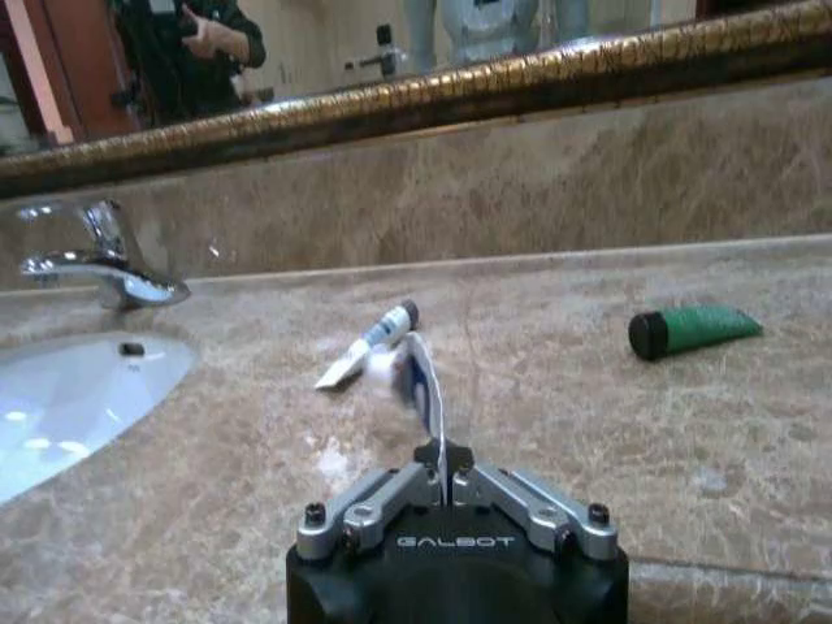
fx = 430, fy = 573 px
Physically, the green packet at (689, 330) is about 0.093 metres in length.
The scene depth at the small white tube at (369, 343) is 0.375 metres.
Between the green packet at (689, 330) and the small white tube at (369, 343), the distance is 0.253 metres.
